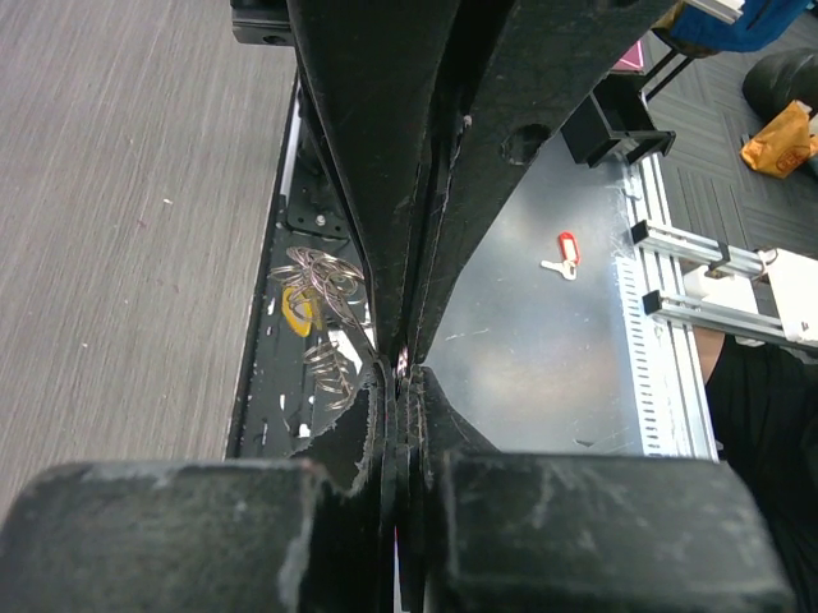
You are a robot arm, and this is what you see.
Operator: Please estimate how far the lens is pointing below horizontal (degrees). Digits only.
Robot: 59
